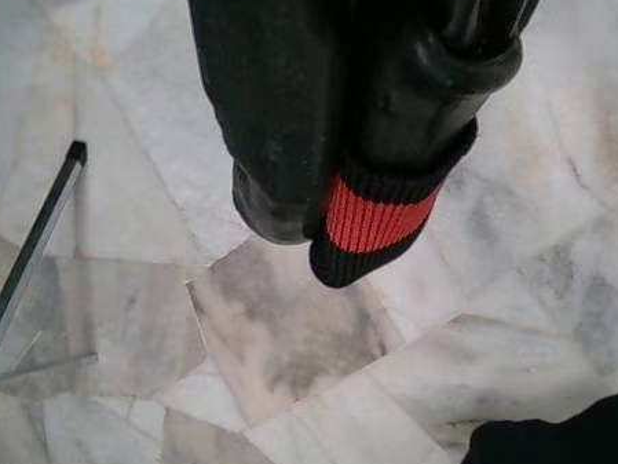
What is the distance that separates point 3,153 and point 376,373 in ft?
2.323

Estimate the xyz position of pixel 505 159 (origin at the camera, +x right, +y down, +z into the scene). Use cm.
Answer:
(31.7, -11.8, 89.9)

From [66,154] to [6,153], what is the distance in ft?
0.405

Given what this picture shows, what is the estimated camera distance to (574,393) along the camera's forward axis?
789 mm

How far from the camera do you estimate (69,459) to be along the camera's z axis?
116.2 cm

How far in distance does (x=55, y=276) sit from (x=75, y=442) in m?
0.395

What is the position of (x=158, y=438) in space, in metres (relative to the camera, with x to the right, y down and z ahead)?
(-0.294, 0.404, 1.083)

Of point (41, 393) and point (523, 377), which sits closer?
point (523, 377)

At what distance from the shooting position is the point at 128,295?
3.142 ft

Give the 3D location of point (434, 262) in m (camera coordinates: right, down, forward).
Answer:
(0.186, 0.044, 0.823)

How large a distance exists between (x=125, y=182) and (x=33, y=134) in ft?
0.567

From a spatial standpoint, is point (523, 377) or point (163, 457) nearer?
point (523, 377)

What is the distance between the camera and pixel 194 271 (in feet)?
3.020

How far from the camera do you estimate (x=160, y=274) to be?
3.063 ft

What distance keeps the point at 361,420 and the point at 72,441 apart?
2.036 feet

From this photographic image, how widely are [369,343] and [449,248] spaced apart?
0.198m

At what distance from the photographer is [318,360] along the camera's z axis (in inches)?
36.50

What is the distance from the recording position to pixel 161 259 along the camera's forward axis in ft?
3.025

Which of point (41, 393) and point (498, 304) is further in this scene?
point (41, 393)

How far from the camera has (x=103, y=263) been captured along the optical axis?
944mm

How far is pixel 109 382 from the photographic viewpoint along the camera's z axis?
1065 mm
